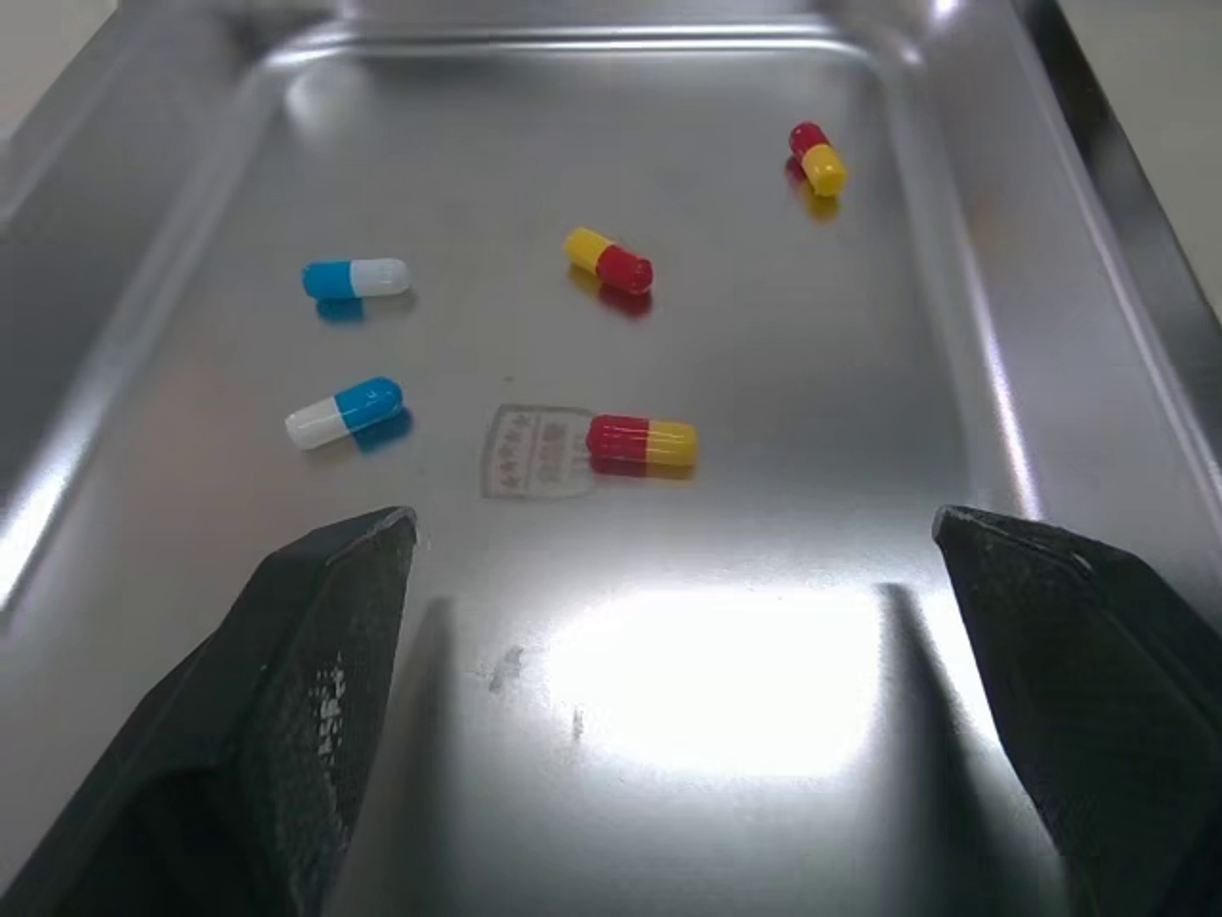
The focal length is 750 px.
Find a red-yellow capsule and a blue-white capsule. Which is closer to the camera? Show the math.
Red-yellow capsule: pixel (825, 170), depth ≈ 15.8 cm
Blue-white capsule: pixel (371, 402), depth ≈ 13.1 cm
Comparison: 13.1 < 15.8
Closer: blue-white capsule
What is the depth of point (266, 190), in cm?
18.0
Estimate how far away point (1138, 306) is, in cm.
11.5
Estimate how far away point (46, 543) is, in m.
0.127
